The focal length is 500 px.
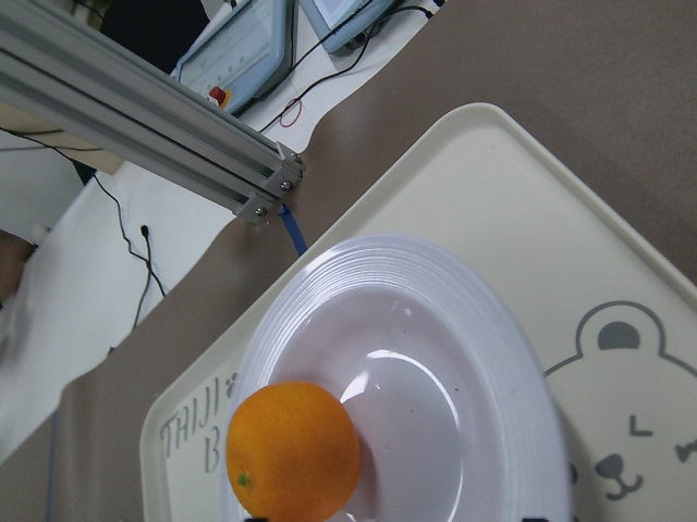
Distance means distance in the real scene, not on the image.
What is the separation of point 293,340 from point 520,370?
0.14 metres

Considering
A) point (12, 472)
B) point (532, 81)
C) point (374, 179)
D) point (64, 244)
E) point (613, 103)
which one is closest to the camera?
point (613, 103)

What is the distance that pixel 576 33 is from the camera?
0.29 m

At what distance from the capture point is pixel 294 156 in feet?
1.37

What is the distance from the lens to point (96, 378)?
54.8cm

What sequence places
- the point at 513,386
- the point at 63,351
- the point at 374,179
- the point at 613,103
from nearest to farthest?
the point at 513,386
the point at 613,103
the point at 374,179
the point at 63,351

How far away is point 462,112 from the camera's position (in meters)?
0.31

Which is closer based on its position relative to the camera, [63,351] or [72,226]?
[63,351]

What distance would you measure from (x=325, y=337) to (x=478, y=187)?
12.7cm

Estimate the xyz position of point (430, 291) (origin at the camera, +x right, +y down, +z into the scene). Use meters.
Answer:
(0.037, 0.015, 0.224)

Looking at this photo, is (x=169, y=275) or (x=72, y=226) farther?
(x=72, y=226)

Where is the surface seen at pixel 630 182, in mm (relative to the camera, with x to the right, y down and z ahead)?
(136, -37, 242)

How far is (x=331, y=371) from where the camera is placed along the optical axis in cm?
27.5

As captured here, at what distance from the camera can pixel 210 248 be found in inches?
18.85

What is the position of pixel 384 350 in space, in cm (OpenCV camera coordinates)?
(1.9, 4.7, 26.0)

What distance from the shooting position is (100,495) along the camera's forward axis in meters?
0.46

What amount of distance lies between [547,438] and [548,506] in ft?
0.07

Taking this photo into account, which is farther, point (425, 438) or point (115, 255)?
point (115, 255)

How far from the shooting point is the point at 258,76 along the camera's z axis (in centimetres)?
71.3

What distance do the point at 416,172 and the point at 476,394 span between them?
17.4cm

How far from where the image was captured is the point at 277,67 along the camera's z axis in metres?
0.69

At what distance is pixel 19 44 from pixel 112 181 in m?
0.84

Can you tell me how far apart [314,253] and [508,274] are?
147 mm
